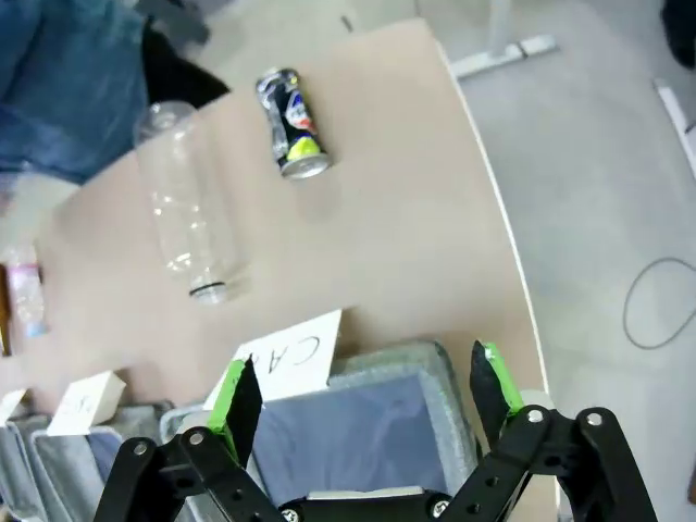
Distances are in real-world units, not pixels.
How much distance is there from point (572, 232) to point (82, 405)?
1.22m

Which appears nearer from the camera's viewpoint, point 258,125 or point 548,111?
point 258,125

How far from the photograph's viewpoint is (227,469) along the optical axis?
0.276ft

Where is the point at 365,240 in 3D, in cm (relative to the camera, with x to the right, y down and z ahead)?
(2.6, -3.3, 41.6)

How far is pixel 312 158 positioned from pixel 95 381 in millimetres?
404

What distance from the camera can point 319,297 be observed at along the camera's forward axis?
0.43m

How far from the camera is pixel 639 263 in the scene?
94.5cm

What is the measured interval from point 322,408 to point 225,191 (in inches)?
10.86

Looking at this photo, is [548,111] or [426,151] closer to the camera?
[426,151]

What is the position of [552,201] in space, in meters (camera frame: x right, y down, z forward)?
(0.630, -0.211, 1.057)

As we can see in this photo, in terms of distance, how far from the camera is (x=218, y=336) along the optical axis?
0.46 meters

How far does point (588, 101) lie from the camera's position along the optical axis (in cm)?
101.0

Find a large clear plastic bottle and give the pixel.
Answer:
(186, 200)

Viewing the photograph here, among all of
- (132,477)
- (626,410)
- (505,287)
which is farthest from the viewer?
(626,410)

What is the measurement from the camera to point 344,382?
37.6cm

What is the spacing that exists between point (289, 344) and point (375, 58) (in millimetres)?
337

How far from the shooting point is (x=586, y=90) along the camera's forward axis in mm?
1012

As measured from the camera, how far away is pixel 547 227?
1062 mm
